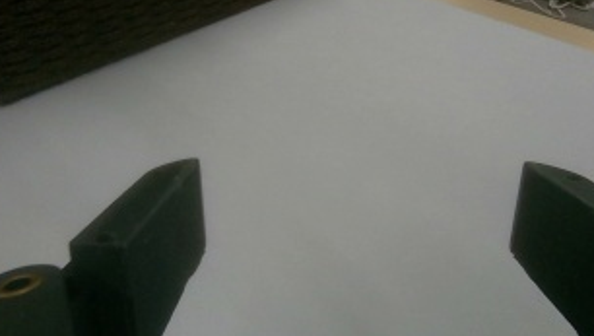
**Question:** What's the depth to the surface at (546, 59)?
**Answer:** 374 millimeters

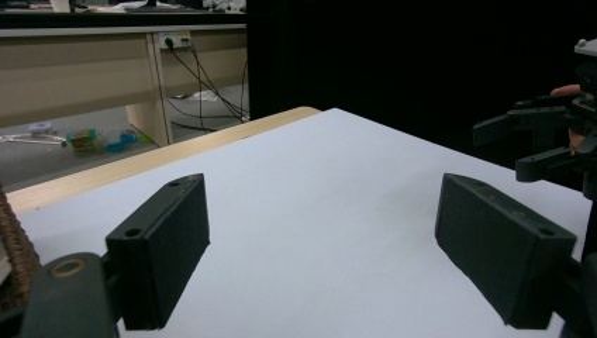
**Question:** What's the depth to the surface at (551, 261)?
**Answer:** 65 millimeters

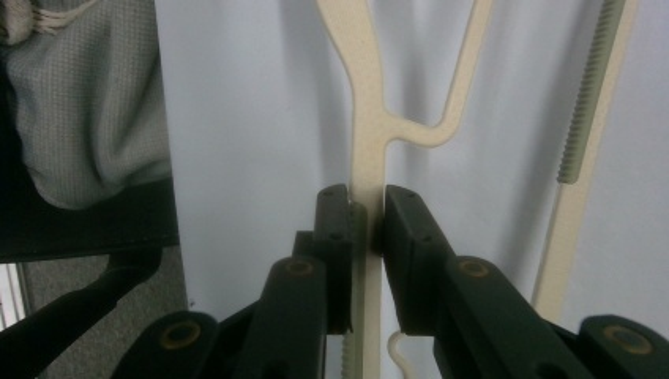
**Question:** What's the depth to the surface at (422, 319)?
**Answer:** 73 millimeters

